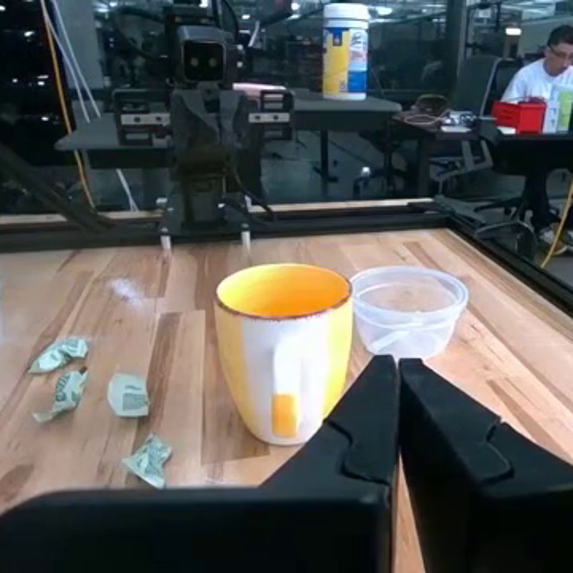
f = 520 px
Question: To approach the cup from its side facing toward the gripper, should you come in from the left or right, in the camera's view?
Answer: Right

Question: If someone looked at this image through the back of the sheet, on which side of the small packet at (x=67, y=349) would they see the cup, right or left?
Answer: Left

